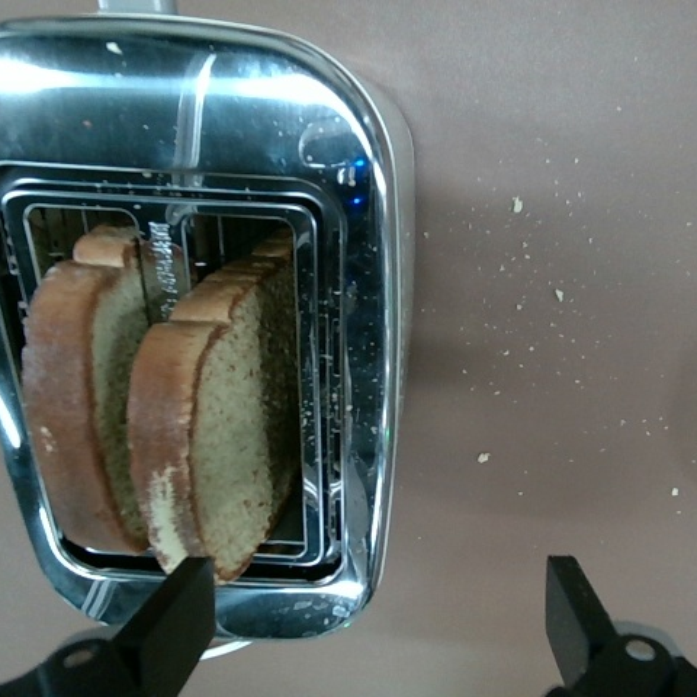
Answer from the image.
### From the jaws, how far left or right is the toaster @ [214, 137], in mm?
51 mm to the left, more or less.

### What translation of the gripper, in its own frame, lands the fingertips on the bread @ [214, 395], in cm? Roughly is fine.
Move the gripper 5 cm to the left, 5 cm up and 1 cm forward.

